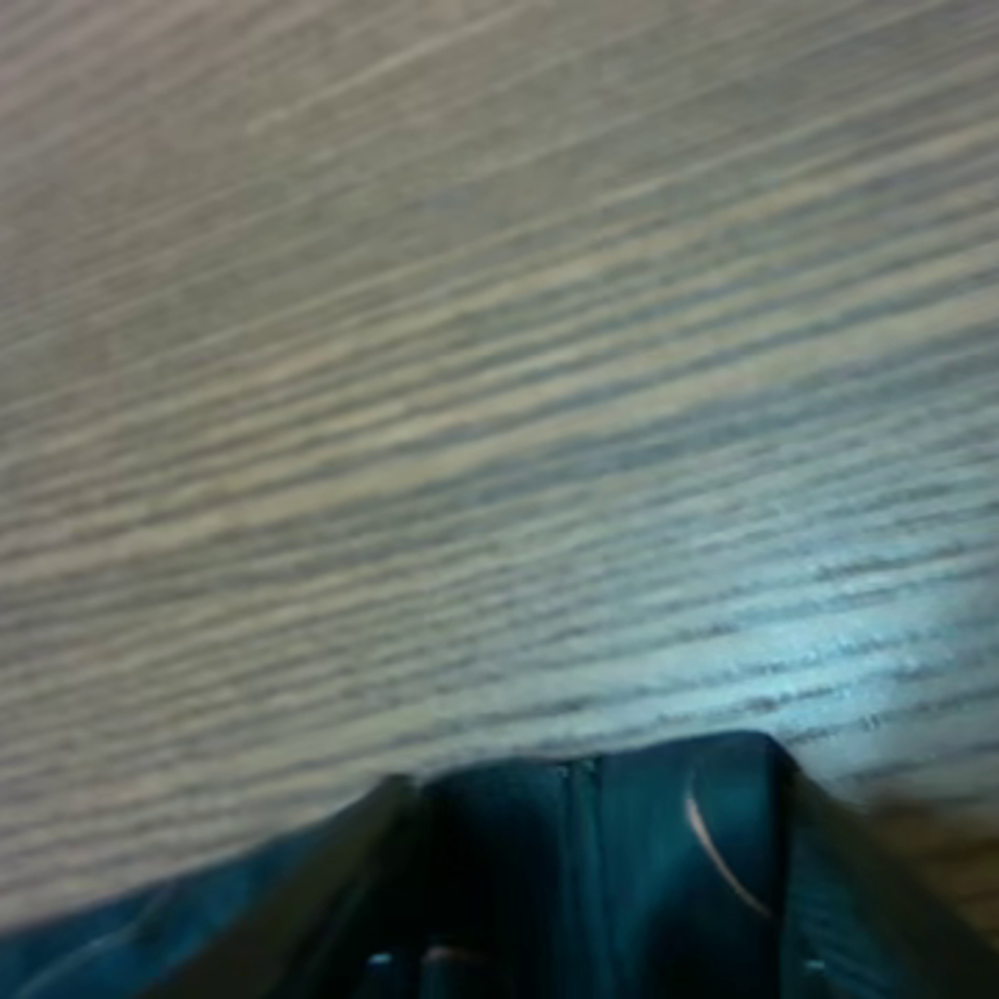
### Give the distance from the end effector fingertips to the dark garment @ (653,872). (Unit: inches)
0.4 inches

